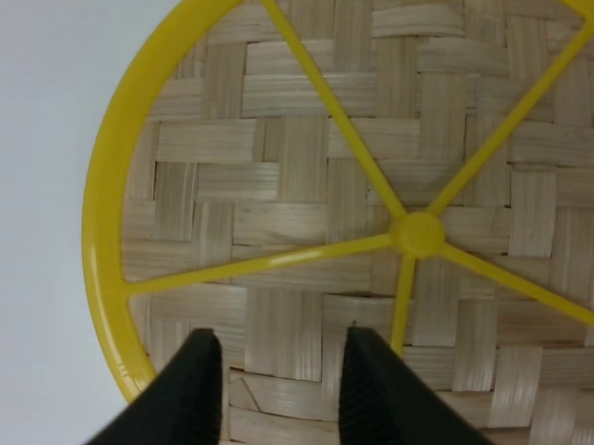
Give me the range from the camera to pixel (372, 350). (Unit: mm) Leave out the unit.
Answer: 103
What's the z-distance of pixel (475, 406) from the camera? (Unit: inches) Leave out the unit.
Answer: 7.6
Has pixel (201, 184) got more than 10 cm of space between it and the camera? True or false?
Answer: true
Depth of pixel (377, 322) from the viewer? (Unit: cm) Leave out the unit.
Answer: 18.9
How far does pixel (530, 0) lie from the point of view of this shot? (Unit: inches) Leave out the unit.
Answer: 8.2
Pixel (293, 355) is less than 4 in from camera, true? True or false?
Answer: false
